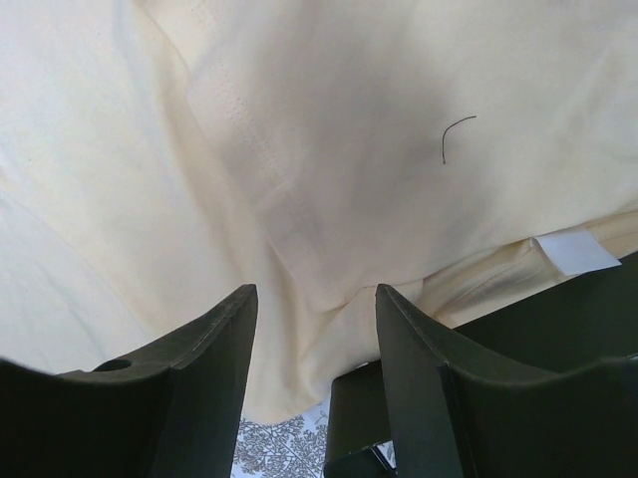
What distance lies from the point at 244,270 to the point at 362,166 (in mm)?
84

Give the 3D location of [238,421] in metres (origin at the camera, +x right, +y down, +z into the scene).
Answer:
(-0.024, 0.054, 0.118)

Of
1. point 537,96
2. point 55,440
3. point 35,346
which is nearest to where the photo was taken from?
point 55,440

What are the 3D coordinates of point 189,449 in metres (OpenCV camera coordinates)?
(-0.025, 0.039, 0.074)

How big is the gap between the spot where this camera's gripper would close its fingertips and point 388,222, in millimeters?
64

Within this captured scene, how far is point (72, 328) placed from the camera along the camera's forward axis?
241 mm

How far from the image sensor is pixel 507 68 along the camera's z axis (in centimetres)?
16.3

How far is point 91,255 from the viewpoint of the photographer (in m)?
0.221

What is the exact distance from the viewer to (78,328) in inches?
9.48

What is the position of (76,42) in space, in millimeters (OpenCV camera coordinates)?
(-112, -93, 178)

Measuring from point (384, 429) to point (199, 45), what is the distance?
7.13 inches

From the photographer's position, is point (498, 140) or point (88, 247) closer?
point (498, 140)

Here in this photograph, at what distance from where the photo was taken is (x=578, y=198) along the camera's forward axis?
0.179 metres

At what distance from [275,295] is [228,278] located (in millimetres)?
27

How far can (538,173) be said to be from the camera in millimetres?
177

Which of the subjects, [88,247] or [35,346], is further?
[35,346]

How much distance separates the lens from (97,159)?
199mm

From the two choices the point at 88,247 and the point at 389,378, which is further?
the point at 88,247

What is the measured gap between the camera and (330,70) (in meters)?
0.172

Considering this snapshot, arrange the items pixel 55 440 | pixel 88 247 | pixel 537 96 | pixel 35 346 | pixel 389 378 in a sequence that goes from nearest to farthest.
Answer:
1. pixel 55 440
2. pixel 389 378
3. pixel 537 96
4. pixel 88 247
5. pixel 35 346

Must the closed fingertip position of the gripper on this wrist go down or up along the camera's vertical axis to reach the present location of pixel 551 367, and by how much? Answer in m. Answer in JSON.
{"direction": "down", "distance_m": 0.025}

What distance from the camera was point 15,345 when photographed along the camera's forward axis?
25.1 cm

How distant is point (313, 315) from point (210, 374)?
13.3 cm

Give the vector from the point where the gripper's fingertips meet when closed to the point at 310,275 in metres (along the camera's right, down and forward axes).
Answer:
(-0.003, -0.002, 0.059)

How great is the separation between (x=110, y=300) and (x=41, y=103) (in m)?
0.111

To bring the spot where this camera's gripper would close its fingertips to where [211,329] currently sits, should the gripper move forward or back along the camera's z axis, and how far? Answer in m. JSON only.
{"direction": "back", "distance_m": 0.052}

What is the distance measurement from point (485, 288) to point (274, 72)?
0.141 meters
